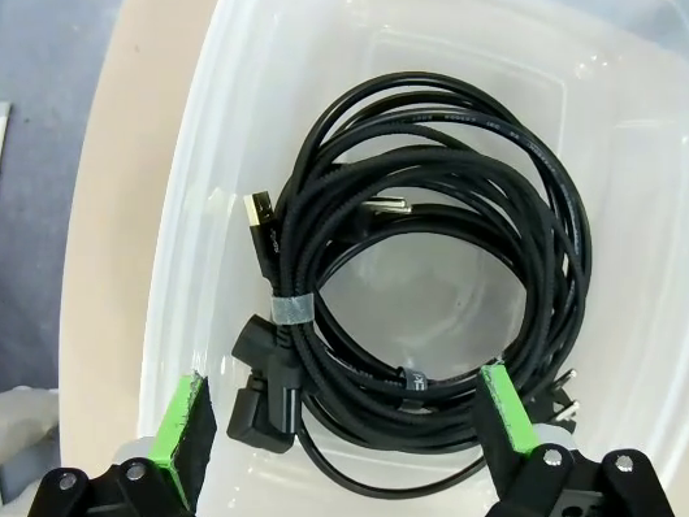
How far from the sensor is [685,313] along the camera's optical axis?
0.518 feet

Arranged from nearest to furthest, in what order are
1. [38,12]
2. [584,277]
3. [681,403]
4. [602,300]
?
[681,403] → [584,277] → [602,300] → [38,12]

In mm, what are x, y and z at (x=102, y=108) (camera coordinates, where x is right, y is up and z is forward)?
(-147, 91, 250)

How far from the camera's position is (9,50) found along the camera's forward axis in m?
1.078

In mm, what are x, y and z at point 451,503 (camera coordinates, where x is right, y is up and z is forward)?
(70, -160, 274)

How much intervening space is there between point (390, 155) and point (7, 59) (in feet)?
4.889

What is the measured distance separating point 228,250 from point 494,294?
14.6 cm

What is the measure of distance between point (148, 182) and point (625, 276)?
26.4 centimetres

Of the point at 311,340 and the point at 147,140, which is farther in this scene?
the point at 147,140

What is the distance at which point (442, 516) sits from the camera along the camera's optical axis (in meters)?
0.275

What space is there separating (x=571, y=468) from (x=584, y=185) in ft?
0.656

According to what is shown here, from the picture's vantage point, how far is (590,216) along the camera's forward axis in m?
0.243

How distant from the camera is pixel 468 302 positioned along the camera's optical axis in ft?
0.835

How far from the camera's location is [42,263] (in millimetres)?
1133

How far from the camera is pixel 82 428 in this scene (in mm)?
268

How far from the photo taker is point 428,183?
0.214m

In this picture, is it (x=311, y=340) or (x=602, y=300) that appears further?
(x=602, y=300)

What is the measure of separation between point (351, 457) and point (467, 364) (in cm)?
8.7

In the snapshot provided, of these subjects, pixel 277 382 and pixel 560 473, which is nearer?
pixel 560 473

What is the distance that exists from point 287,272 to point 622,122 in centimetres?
19.7

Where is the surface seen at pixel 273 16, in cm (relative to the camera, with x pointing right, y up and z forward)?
(-2.8, 9.5, 16.7)

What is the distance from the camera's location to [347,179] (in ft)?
0.603

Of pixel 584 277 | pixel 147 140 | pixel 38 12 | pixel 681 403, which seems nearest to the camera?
pixel 681 403
